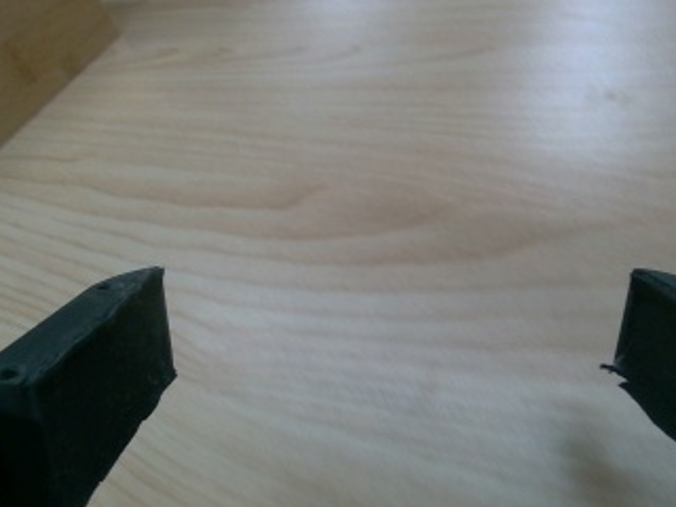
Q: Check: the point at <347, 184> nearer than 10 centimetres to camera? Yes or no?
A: No.
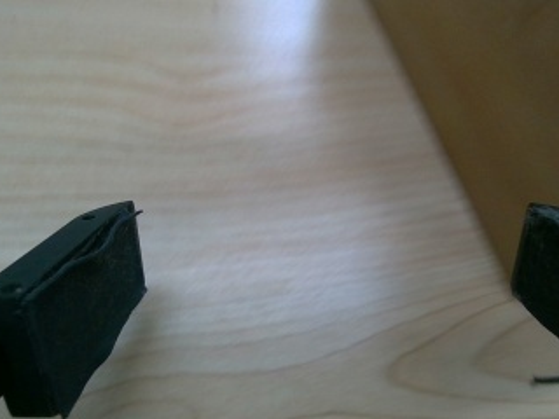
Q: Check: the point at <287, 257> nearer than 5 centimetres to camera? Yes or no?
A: No.
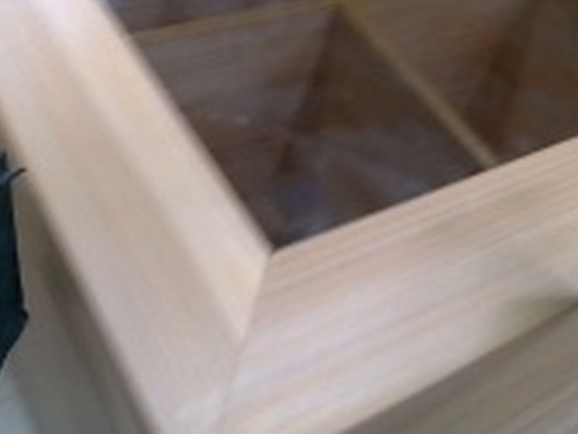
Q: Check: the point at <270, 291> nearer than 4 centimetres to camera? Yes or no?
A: No.
